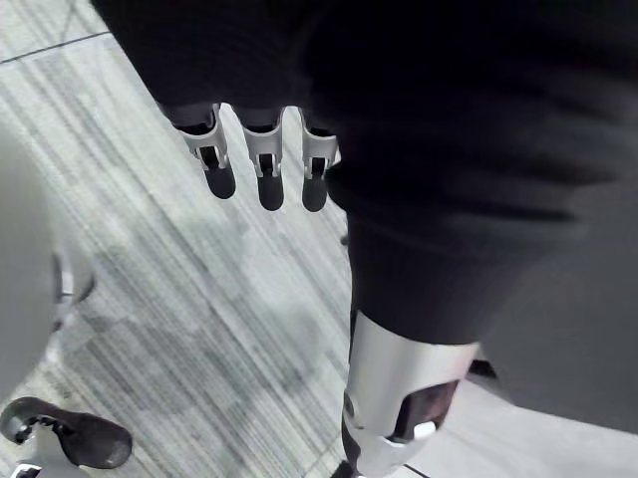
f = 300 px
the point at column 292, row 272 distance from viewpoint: 67.5 centimeters
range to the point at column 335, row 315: 71.5 centimeters
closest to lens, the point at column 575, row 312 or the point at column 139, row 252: the point at column 575, row 312
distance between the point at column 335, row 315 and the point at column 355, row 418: 64.0 centimeters
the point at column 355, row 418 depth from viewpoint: 8.5 centimeters
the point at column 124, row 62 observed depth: 57.0 centimeters
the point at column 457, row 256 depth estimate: 5.0 centimeters
